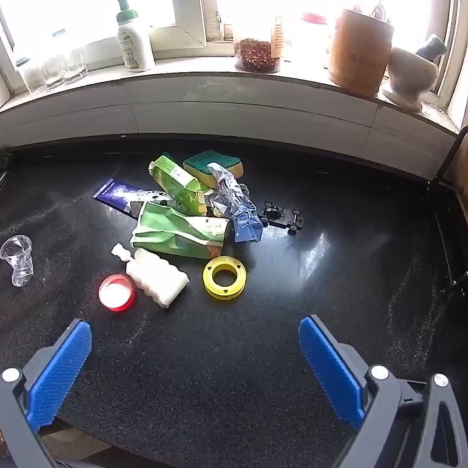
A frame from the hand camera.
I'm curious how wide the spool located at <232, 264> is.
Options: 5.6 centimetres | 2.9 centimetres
5.6 centimetres
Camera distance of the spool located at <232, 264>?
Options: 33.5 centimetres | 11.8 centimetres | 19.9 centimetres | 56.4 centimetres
33.5 centimetres
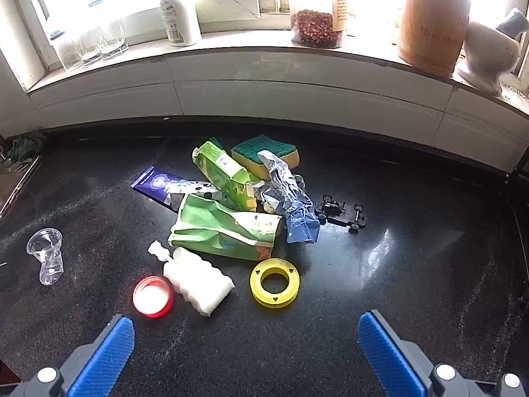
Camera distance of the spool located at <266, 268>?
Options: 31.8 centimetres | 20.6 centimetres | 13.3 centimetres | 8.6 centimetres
31.8 centimetres
